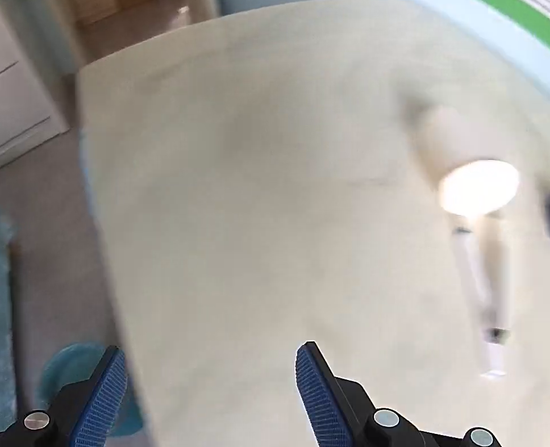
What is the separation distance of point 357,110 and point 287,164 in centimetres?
12.0

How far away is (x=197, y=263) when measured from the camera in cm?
26.7

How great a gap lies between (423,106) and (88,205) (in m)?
1.294

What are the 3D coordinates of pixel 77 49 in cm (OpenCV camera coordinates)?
(-120.6, -119.2, 179.9)

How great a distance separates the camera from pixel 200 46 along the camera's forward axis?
48.1 cm

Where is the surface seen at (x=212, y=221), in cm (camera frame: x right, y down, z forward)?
(-5.2, -0.2, 29.0)

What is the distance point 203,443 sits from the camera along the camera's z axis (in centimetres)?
18.7

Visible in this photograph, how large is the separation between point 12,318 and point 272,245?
1.230 m

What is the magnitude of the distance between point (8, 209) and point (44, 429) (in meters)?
1.740

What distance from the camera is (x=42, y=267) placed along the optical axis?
3.631 feet

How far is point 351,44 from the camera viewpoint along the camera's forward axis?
470 mm

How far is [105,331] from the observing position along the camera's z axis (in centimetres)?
95.9

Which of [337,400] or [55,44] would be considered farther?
[55,44]

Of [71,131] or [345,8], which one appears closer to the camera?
[345,8]

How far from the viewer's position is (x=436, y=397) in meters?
0.201

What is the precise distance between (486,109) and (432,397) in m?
0.368

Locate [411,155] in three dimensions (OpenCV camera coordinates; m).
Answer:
(0.140, -0.071, 0.331)

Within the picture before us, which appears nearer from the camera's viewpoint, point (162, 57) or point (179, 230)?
point (179, 230)

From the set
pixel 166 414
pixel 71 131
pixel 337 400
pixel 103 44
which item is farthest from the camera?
pixel 103 44

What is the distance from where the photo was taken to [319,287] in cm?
25.3

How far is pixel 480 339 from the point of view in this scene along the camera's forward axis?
223mm

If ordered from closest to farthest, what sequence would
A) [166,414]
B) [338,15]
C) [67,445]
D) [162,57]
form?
[67,445] → [166,414] → [162,57] → [338,15]

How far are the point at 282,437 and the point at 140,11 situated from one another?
365.2 centimetres
